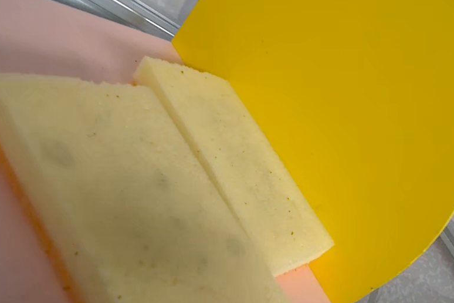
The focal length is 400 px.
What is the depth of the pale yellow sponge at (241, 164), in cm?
19.0
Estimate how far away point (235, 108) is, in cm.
22.8
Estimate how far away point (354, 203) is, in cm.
21.0
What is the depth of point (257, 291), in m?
0.145
